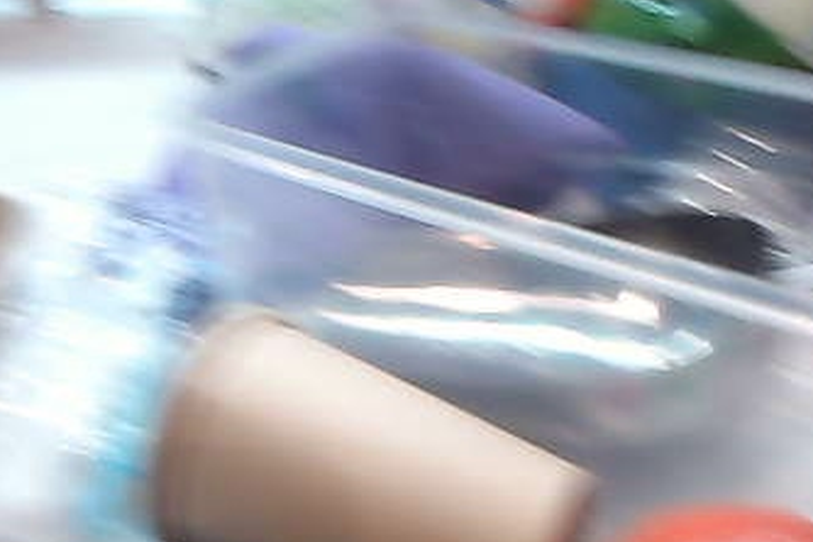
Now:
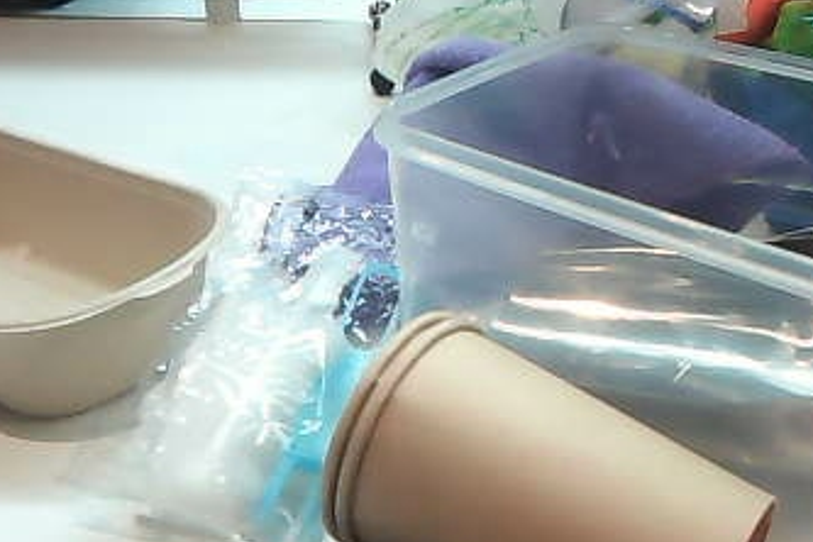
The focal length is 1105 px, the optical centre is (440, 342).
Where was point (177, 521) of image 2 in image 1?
[2, 540]
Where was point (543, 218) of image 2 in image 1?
[355, 211]
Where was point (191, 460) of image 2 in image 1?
[14, 476]
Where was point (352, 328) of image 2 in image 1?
[178, 330]
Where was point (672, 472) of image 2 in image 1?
[491, 456]
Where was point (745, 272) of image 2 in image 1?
[551, 255]
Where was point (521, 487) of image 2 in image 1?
[343, 483]
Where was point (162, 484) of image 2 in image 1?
out of view
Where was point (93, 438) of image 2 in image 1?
out of view
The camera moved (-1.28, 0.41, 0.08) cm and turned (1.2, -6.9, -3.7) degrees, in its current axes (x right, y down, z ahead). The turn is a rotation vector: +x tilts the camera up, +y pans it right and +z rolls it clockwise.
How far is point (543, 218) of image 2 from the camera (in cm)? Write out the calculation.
Match in image 1: (355, 211)
Lens distortion: small
With the camera's turn undone = (355, 211) rotated by (-1.2, 6.9, 3.7) degrees = (496, 234)
Parallax in x = 496 - 543 = -47 px
Pixels from centre = 496 - 440 = 56 px
Depth = (focal length · move right - pixels from centre · move ahead) / parallax = (1105 · (-1.28) - 56 · 0.08) / (-47) = (-1414.4 - 4.48) / (-47) = -1418.88 / (-47) = 30.2 cm
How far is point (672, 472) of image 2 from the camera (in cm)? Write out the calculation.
Match in image 1: (491, 456)
Lens distortion: small
With the camera's turn undone = (491, 456) rotated by (-1.2, 6.9, 3.7) degrees = (618, 488)
Parallax in x = 618 - 672 = -54 px
Pixels from centre = 618 - 440 = 178 px
Depth = (focal length · move right - pixels from centre · move ahead) / parallax = (1105 · (-1.28) - 178 · 0.08) / (-54) = (-1414.4 - 14.24) / (-54) = -1428.64 / (-54) = 26.5 cm
